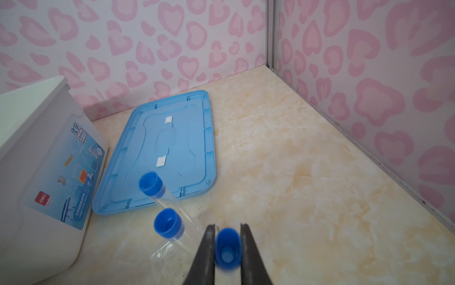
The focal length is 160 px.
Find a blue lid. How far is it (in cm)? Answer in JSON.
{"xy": [168, 225], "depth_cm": 10.8}
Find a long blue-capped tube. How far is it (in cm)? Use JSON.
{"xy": [152, 186], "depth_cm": 12.5}
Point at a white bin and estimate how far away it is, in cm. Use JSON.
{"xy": [52, 144], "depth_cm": 26.1}
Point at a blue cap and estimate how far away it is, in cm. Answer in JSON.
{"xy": [228, 242], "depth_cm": 8.2}
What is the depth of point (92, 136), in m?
0.36
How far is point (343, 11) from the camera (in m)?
0.31
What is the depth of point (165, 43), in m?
0.49
